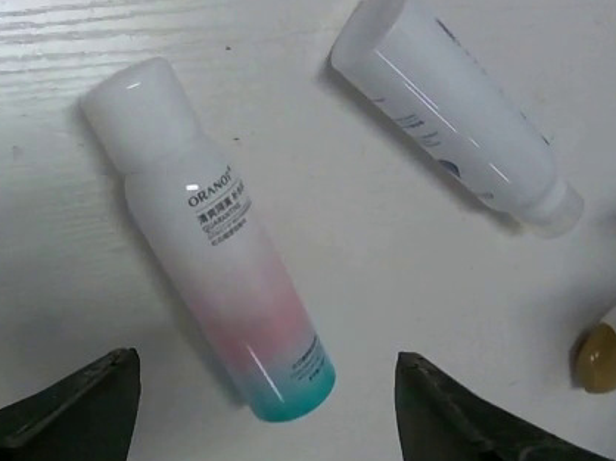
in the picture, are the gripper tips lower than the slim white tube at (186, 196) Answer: Yes
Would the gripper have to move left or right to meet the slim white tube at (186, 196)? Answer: Left
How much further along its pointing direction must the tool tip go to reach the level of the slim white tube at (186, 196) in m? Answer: 0.082 m
